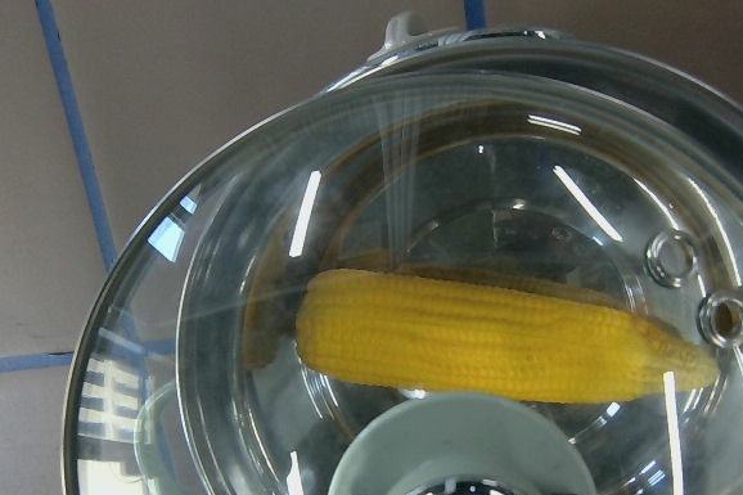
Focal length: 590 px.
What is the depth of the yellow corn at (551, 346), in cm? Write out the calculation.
Physical size ≈ 17.7 cm
Edge pixels: (296, 320), (716, 363)
Apparent size = √((716 − 296)² + (363 − 320)²) = 422 px
Depth = focal length × physical size ÷ apparent size = 590 × 17.7 ÷ 422 = 24.7 cm
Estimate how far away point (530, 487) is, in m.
0.143
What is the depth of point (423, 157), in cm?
23.0
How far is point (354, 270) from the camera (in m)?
0.251
